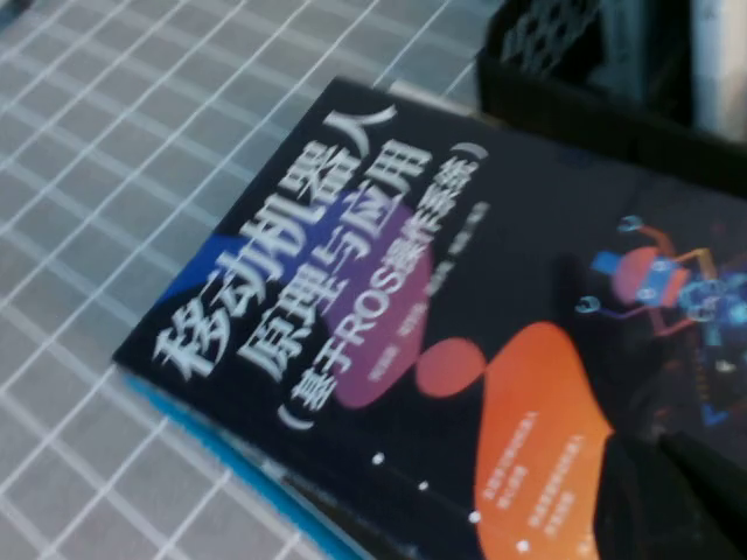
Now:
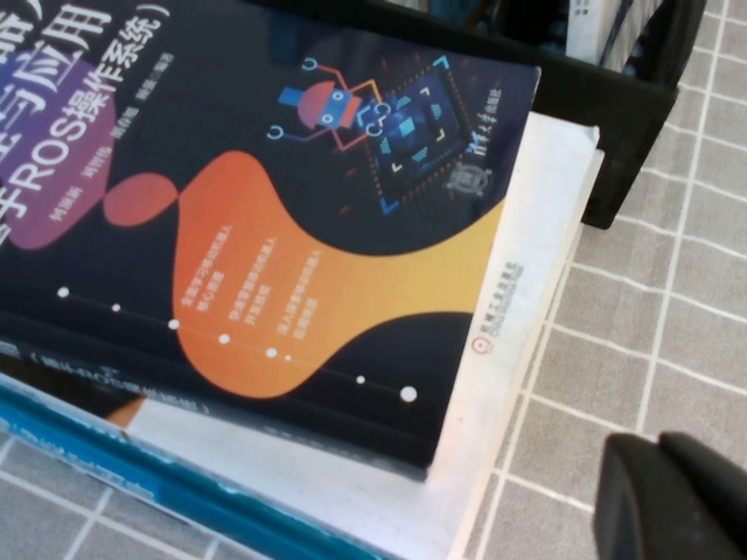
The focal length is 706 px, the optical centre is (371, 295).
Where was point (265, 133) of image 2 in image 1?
[576, 305]
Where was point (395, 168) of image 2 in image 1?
[724, 367]
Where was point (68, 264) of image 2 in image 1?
[383, 430]
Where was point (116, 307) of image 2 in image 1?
[422, 486]
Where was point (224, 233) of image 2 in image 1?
[529, 421]
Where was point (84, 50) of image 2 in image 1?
[403, 194]
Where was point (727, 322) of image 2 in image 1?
out of view
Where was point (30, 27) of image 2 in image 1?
[357, 164]
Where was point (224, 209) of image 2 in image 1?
[530, 391]
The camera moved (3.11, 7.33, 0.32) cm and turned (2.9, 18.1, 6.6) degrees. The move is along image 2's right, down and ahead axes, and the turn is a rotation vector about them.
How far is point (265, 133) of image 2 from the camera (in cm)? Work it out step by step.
In image 1: (576, 305)
Lens distortion: small
Without the rotation = (576, 305) rotated by (-2.9, -18.1, -6.6) degrees = (350, 330)
Parallax in y = 330 - 133 = 197 px
Pixels from centre = 330 - 295 = 35 px
Depth = (focal length * move down - pixels from centre * move ahead) / parallax = (706 * 7.33 - 35 * 0.32) / 197 = (5174.98 - 11.2) / 197 = 5163.78 / 197 = 26.2 cm
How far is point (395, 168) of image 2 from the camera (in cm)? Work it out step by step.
In image 1: (724, 367)
Lens distortion: small
Without the rotation = (724, 367) rotated by (-2.9, -18.1, -6.6) degrees = (485, 369)
Parallax in y = 369 - 168 = 201 px
Pixels from centre = 369 - 295 = 74 px
Depth = (focal length * move down - pixels from centre * move ahead) / parallax = (706 * 7.33 - 74 * 0.32) / 201 = (5174.98 - 23.68) / 201 = 5151.3 / 201 = 25.6 cm
